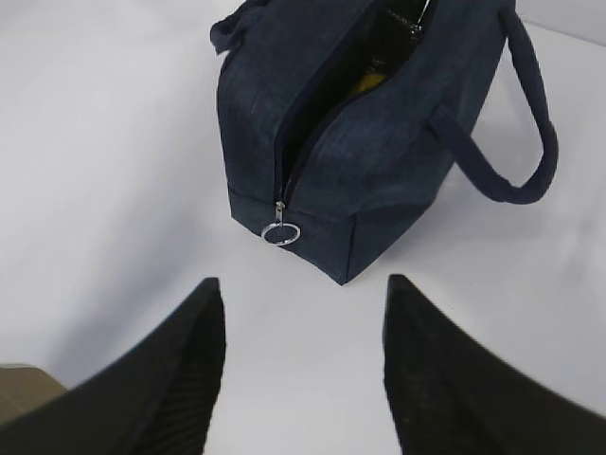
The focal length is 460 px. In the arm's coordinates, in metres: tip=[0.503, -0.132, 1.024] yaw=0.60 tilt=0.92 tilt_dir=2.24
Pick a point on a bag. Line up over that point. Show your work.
Bag: pixel (398, 142)
Where the gripper would land: (325, 406)
Gap right in the image ≈ 0.050 m
Gap up in the image ≈ 0.124 m
Image right, in the arm's axes = (cos(yaw), sin(yaw)) = (cos(0.60), sin(0.60)) = (0.825, 0.565)
Image up, in the arm's axes = (-sin(yaw), cos(yaw)) = (-0.565, 0.825)
Move = gap right × image right + gap up × image up = 0.050 × (0.825, 0.565) + 0.124 × (-0.565, 0.825) = (-0.029, 0.131) m
Goal = tip + move = (0.503, -0.132) + (-0.029, 0.131) = (0.474, -0.001) m
Length of the move = √((-0.029)² + 0.131²) = 0.134 m
Lined up before the move (within 0.02 m)? 0.134 ≥ 0.02, so no
